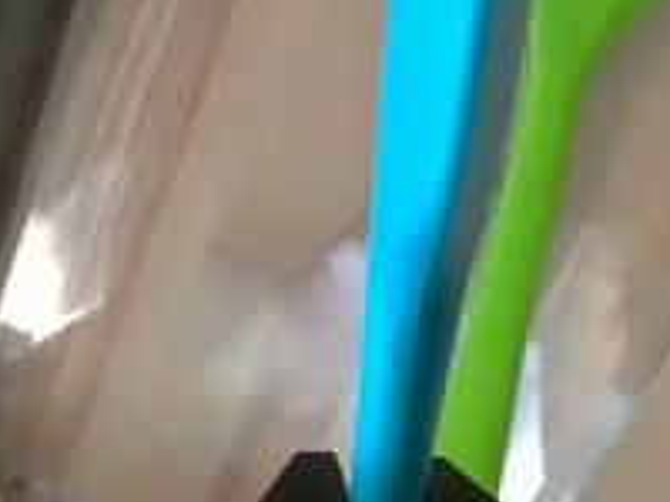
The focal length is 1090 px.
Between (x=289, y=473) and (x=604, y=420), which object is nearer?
(x=289, y=473)

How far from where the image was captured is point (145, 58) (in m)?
0.25

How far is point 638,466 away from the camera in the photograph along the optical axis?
245 mm

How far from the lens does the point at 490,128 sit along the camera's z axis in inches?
2.85

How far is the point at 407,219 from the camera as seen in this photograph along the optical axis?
0.08m

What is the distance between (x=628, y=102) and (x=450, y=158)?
0.543ft

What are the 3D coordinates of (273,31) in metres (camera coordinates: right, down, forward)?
(-0.014, -0.048, 0.242)

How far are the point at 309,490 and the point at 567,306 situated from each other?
15.4cm

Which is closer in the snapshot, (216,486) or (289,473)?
(289,473)

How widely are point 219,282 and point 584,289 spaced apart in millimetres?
83

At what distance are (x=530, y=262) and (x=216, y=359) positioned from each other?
7.8cm

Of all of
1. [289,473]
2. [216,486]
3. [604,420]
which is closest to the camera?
[289,473]

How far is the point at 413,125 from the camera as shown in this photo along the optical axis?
2.93 inches

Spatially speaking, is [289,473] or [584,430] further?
[584,430]

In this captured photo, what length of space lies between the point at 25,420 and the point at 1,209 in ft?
0.18

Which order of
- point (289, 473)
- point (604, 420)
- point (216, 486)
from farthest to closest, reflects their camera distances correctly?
point (216, 486) > point (604, 420) > point (289, 473)

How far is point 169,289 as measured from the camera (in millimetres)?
260

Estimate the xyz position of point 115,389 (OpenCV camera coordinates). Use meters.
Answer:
(-0.055, 0.035, 0.269)

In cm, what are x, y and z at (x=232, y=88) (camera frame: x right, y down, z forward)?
(-2.3, -3.6, 24.6)

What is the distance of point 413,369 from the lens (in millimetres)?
81

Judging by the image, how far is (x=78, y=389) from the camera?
0.27 meters

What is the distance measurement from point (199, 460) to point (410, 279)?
0.659 ft

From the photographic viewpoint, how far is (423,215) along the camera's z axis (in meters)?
0.07
